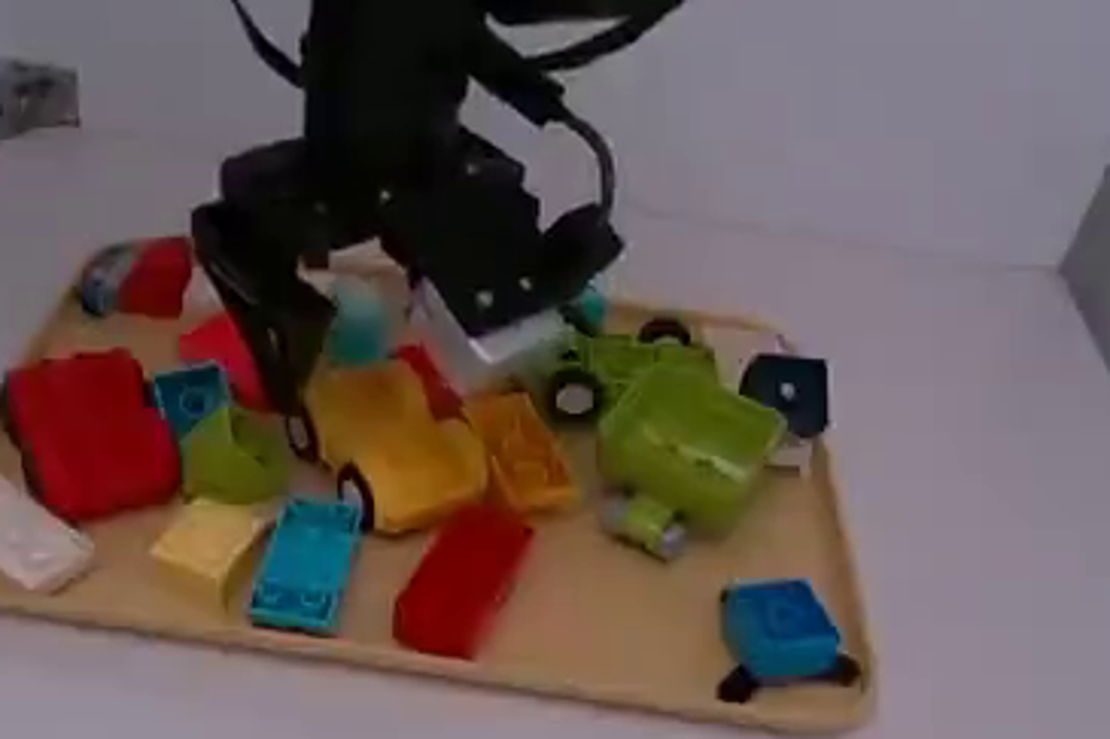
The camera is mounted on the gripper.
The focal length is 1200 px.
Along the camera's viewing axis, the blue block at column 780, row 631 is 44.3 centimetres out.
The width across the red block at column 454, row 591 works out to 3.5 centimetres.
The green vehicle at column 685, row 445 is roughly 6.8 centimetres across.
